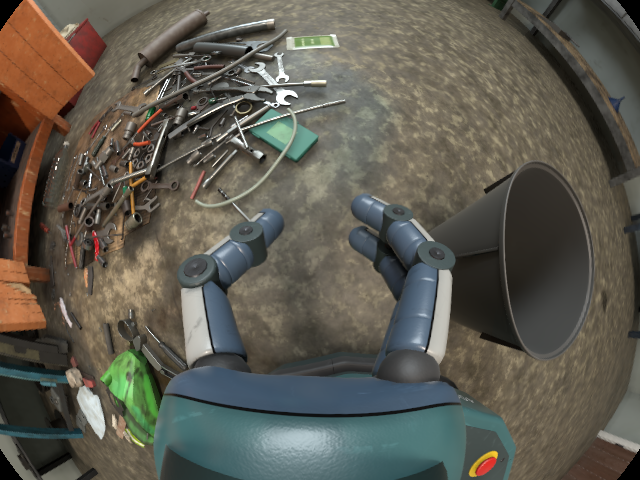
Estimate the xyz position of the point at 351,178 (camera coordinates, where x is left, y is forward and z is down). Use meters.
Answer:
(-0.064, 0.454, -0.125)

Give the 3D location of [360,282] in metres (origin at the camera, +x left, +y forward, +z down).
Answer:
(-0.076, 0.421, 0.079)

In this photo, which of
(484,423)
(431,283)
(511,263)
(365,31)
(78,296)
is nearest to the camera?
(431,283)

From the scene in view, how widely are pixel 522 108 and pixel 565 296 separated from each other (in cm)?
76.7

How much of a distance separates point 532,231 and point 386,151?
34.2 centimetres

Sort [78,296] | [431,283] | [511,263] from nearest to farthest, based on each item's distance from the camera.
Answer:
[431,283], [511,263], [78,296]

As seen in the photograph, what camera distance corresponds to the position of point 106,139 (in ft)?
1.56

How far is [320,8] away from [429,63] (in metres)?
0.50

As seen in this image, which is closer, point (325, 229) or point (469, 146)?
point (325, 229)

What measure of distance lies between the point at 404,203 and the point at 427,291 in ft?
1.39

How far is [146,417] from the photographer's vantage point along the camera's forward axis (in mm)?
294

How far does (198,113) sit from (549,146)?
1.17 metres

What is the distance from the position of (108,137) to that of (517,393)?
1472 mm

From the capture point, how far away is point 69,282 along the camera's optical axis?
0.40 meters

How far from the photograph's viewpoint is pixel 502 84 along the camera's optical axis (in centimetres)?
53.8

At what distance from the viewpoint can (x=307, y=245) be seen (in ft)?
1.41

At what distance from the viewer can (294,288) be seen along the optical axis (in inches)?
16.43

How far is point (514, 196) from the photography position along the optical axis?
26.7cm

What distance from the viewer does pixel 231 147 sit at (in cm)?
46.4

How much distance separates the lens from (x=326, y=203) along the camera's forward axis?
44.4 centimetres

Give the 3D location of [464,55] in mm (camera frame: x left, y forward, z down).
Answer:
(-553, 554, -707)

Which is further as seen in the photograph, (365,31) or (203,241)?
(365,31)
